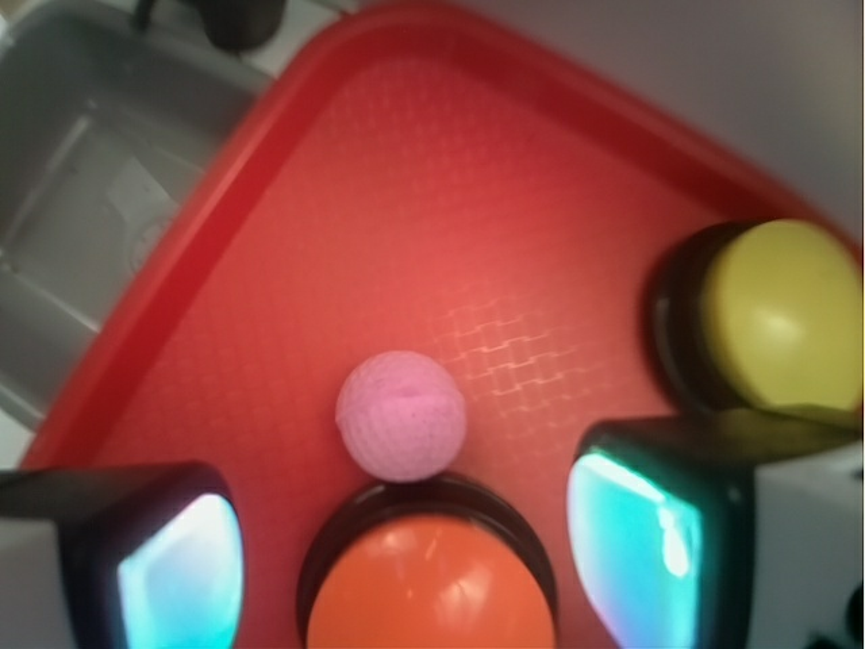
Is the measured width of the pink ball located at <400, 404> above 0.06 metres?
No

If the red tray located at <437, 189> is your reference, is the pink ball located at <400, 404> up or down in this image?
down

